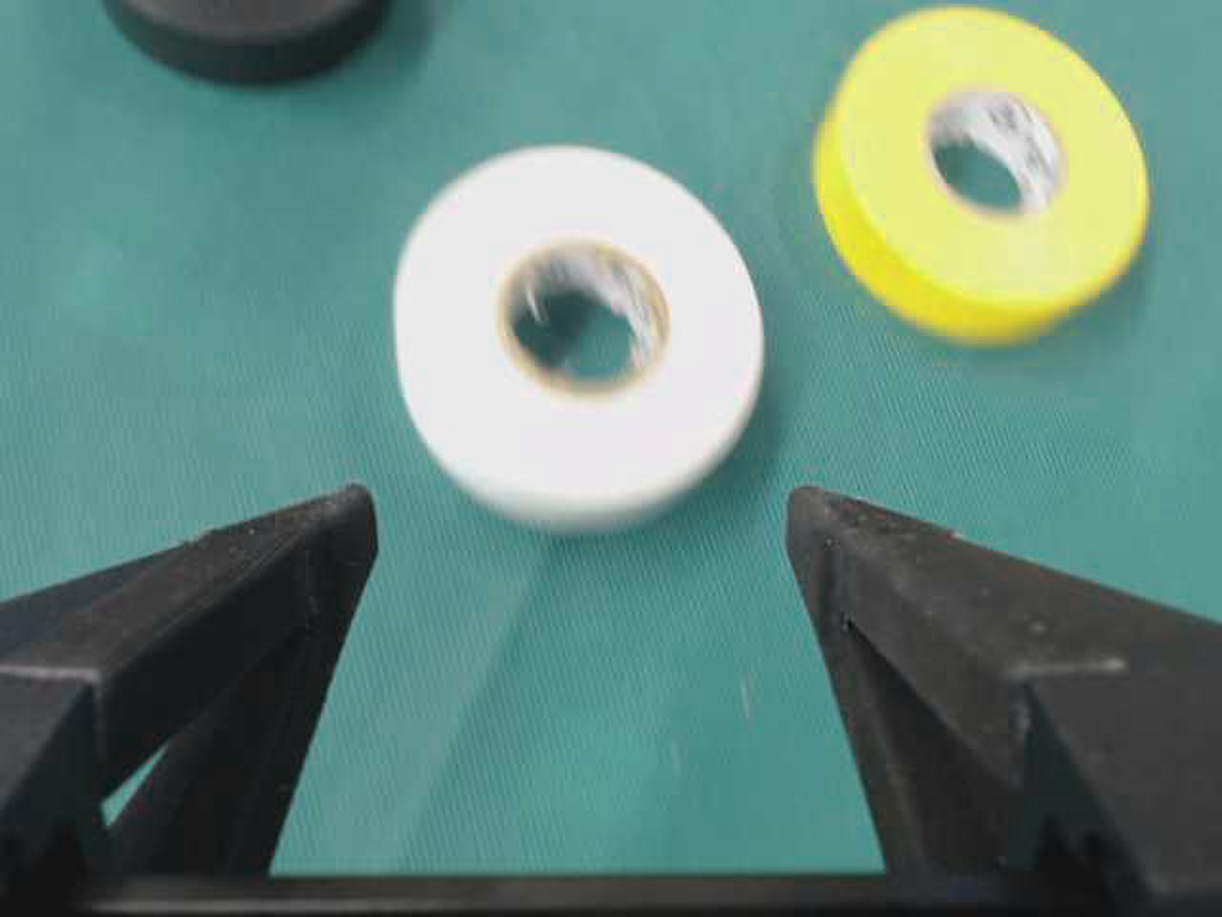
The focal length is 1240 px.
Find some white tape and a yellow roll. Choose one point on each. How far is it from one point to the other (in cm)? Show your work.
White tape: at (707, 352), depth ≈ 26.0 cm
Yellow roll: at (898, 213), depth ≈ 28.0 cm
Offset across the image ≈ 5.6 cm
Depth offset = 28.0 − 26.0 = 2.0 cm
Total distance = √(offset across the image² + depth offset²) = √(5.6² + 2.0²) = 5.9 cm
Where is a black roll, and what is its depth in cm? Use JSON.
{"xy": [239, 29], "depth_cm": 26.8}
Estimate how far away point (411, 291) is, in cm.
25.4
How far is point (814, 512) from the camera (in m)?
0.14
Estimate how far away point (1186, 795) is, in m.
0.08
